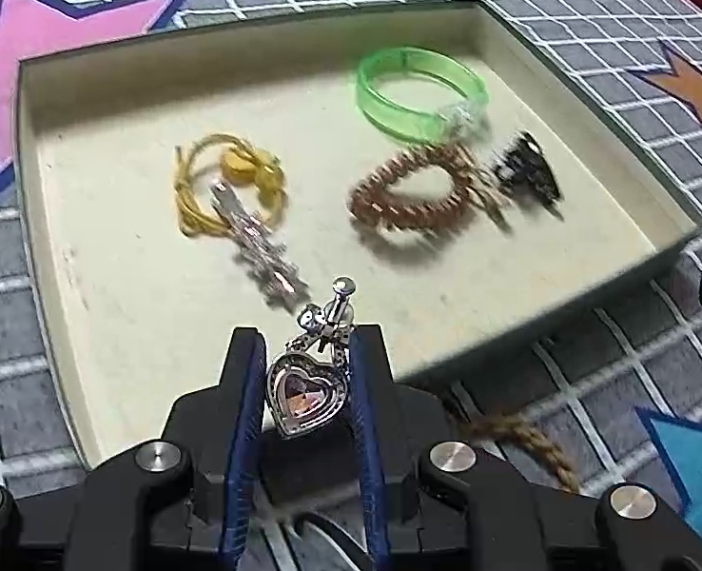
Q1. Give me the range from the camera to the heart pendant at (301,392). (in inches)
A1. about 5.0 in

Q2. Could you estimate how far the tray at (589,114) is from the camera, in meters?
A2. about 0.303 m

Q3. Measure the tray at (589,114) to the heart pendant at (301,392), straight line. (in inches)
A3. about 10.1 in

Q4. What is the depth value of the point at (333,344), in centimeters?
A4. about 13.3 cm

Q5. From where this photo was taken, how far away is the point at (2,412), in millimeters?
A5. about 180 mm

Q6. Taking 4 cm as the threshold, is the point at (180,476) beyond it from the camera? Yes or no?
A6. yes

